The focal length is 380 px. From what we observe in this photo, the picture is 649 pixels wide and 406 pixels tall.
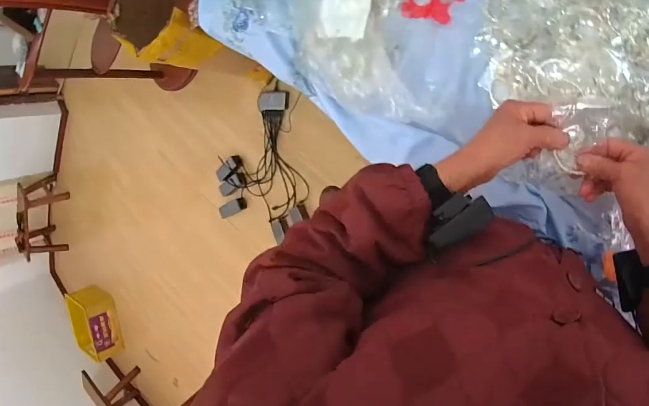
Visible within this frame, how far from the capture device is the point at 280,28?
603 mm

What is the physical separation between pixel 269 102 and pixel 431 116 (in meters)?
1.148

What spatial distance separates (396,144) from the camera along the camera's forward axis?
53.7cm

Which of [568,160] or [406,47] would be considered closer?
[568,160]

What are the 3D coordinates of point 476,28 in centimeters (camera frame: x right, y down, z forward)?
(20.5, -25.3, 46.6)

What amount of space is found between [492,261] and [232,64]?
5.225 feet

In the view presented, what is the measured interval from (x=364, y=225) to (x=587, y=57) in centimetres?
35.3

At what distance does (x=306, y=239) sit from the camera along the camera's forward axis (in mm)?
354

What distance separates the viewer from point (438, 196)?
1.132 feet

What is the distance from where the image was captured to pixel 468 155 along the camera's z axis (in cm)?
34.6

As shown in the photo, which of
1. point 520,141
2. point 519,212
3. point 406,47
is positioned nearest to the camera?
point 520,141

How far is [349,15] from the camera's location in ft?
1.682

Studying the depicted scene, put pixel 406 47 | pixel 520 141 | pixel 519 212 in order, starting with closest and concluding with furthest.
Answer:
pixel 520 141 < pixel 519 212 < pixel 406 47

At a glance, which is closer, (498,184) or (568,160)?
(568,160)

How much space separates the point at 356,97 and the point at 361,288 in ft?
0.902

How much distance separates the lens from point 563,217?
0.446 meters

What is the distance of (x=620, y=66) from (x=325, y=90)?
16.98 inches

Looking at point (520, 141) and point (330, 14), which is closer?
point (520, 141)

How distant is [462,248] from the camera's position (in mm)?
345

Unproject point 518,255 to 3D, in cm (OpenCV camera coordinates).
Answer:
(17.4, 4.9, 30.7)

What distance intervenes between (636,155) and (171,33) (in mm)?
1100

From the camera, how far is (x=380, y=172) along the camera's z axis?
370 millimetres

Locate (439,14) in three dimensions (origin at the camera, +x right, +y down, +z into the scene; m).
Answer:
(0.152, -0.276, 0.480)
